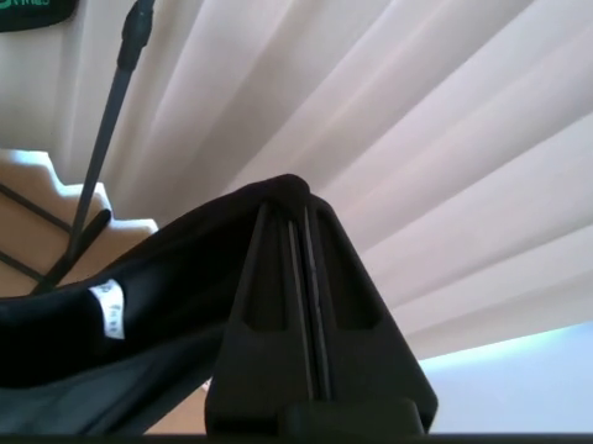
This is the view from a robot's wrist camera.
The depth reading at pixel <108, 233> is 1.217 m.
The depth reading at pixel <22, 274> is 1.038 m.
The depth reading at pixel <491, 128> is 0.688 m.
